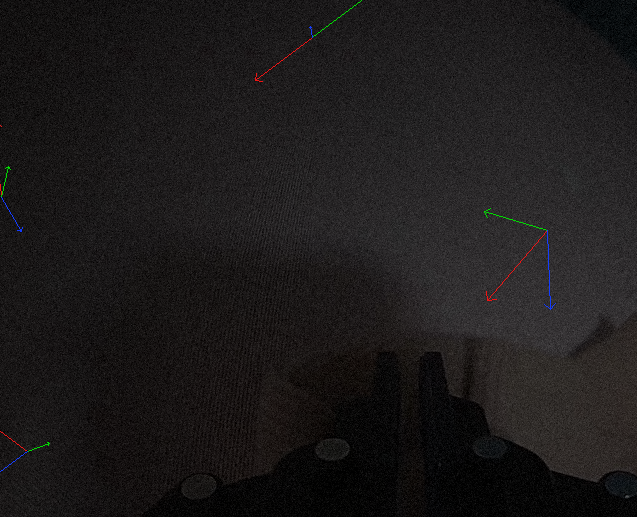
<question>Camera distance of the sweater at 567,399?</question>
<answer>0.156 m</answer>
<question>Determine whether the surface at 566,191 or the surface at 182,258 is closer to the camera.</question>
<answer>The surface at 182,258</answer>
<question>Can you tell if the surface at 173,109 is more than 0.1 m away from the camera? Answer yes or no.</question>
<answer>Yes</answer>
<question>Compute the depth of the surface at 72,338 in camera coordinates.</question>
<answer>0.120 m</answer>
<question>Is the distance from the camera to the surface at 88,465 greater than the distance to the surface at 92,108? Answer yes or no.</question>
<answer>No</answer>
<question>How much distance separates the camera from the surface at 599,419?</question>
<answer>0.154 m</answer>
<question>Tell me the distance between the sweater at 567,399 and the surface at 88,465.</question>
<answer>0.184 m</answer>
